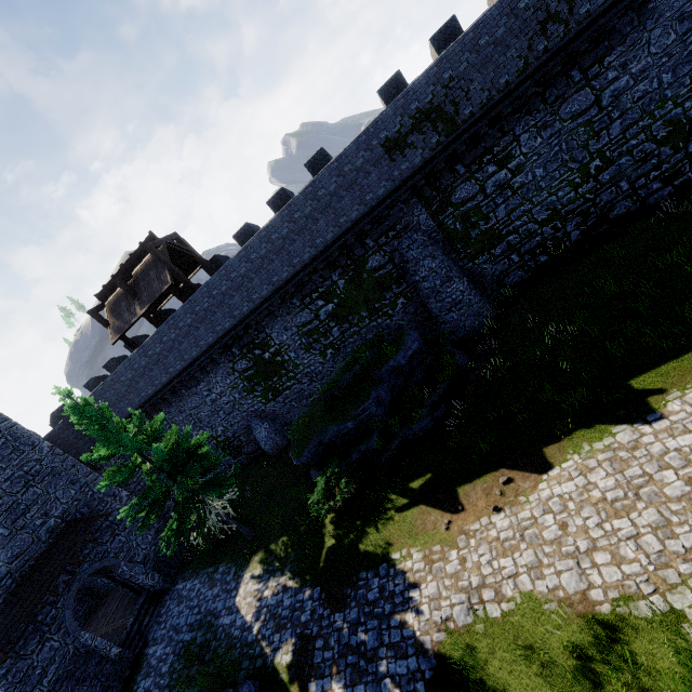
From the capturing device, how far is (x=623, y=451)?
28.8 ft

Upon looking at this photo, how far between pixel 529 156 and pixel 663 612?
609 inches

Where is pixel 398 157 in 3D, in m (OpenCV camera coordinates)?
(2.20, -7.92, 14.53)

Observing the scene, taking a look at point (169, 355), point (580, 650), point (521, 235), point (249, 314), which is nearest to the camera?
point (580, 650)

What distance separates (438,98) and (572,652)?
56.0ft

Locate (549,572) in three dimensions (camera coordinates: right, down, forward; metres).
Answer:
(4.71, 5.24, 8.00)

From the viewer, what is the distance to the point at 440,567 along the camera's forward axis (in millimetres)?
9758

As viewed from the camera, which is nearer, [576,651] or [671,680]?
[671,680]

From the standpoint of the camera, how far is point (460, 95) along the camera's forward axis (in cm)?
1338

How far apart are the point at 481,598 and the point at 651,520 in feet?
13.9

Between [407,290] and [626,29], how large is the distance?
1230cm

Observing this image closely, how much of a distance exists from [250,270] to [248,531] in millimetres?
12782

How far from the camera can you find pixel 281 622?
1202 centimetres

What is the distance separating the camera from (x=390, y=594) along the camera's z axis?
1016 centimetres

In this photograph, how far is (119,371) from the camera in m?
21.1

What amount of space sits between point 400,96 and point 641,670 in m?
17.3

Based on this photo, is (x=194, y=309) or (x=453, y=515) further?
(x=194, y=309)

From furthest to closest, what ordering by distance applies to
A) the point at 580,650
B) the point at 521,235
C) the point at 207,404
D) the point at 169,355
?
the point at 207,404
the point at 169,355
the point at 521,235
the point at 580,650

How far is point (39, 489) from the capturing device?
1762cm

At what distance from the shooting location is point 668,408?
8.84 m

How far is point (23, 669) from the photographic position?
14.1 meters

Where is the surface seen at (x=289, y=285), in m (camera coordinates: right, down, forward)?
(-2.91, -3.08, 17.73)

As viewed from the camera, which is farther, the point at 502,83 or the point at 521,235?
the point at 521,235
